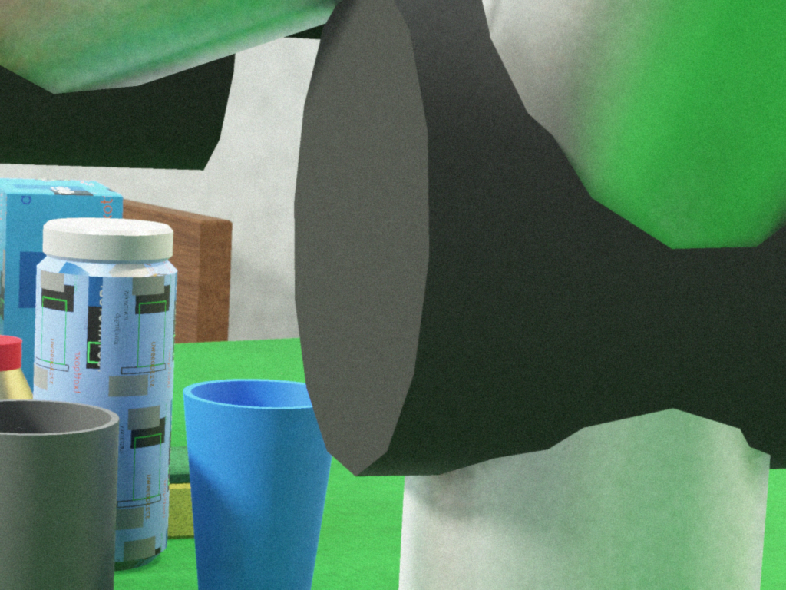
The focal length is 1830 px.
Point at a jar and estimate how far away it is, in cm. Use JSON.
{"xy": [114, 356], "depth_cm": 80.0}
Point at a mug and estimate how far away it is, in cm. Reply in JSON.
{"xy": [57, 495], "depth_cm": 71.6}
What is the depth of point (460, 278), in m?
0.324
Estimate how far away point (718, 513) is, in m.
0.360
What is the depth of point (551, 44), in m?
0.320
